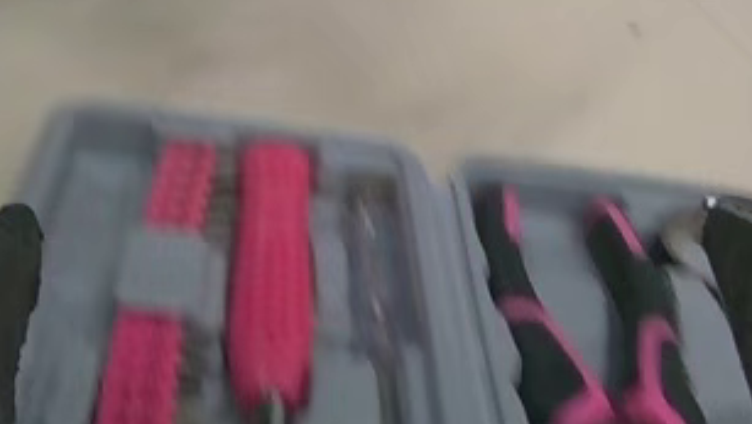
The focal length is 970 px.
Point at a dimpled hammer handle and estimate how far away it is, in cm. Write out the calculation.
Location: (273, 248)
Edge pixels: (231, 275), (312, 279)
Apparent size = √((312 - 231)² + (279 - 275)²) = 81 px
True size ≈ 2.1 cm
Distance from the camera = focal length × true size / apparent size = 970 × 2.1 / 81 = 25.1 cm
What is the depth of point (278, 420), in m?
0.22
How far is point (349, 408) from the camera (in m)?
0.23
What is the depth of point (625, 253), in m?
0.29
